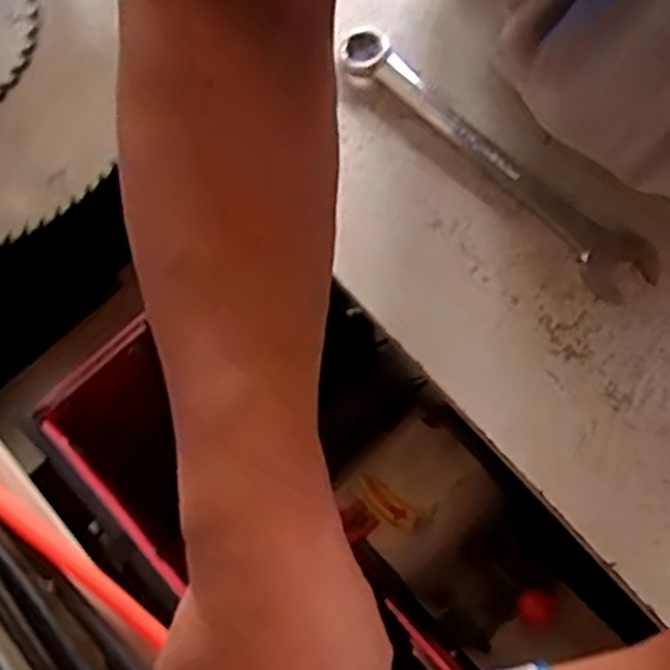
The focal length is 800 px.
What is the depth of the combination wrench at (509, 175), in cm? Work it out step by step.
Edge pixels: (343, 41), (653, 285)
True size across the view ≈ 25.1 cm
Apparent size = sqrt((653 - 343)^2 + (285 - 41)^2) = 395 px
Depth = focal length * true size / apparent size = 800 * 25.1 / 395 = 50.8 cm
